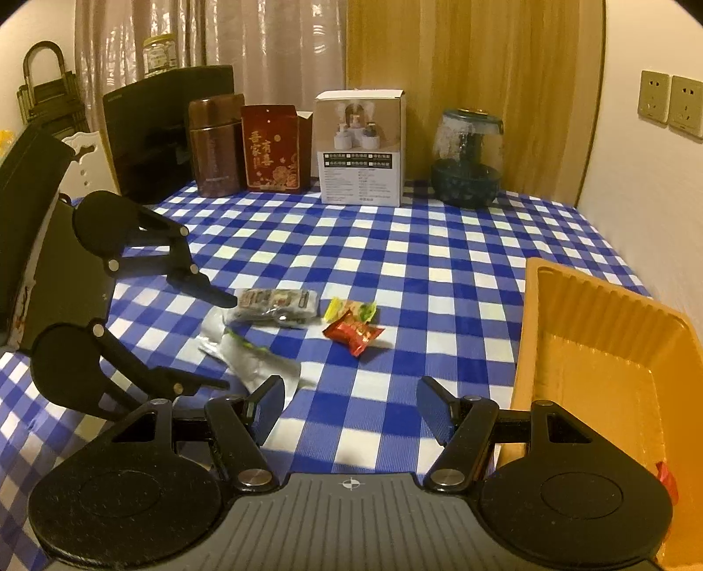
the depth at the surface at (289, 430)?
22 centimetres
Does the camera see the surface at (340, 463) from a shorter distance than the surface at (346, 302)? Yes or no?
Yes
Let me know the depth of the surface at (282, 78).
121 centimetres
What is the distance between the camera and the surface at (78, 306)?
13 centimetres
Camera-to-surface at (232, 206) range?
53 centimetres
